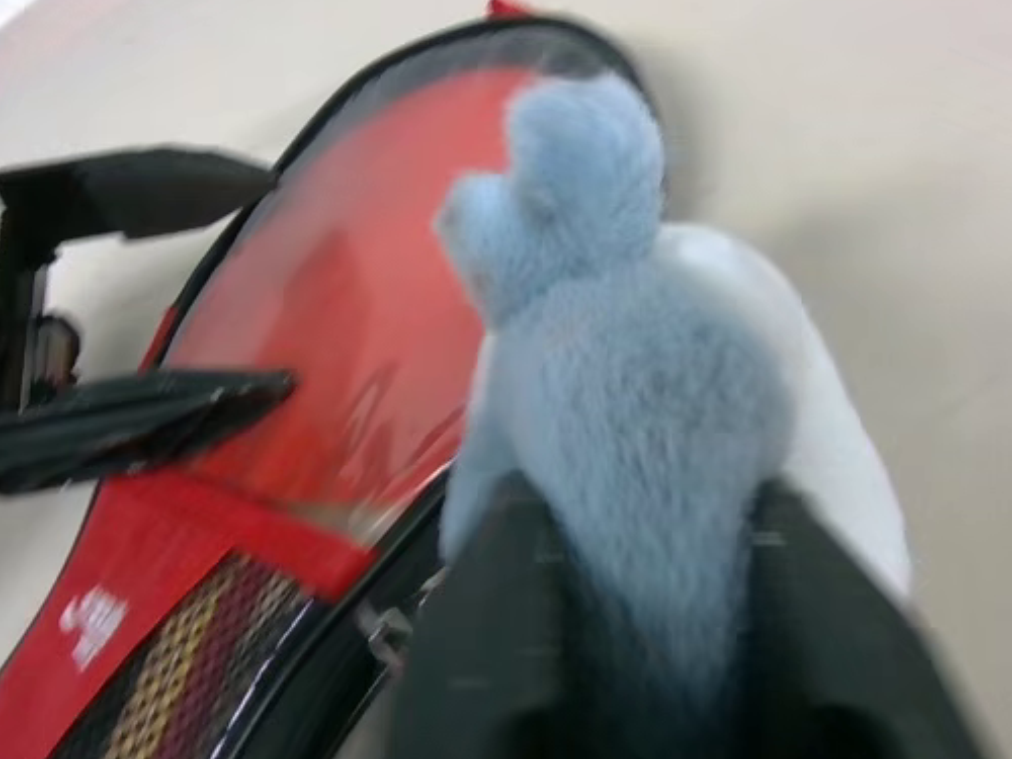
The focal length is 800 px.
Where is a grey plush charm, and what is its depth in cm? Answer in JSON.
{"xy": [630, 391], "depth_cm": 7.3}
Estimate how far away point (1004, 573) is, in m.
0.116
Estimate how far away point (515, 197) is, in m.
0.090
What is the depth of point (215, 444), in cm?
19.4
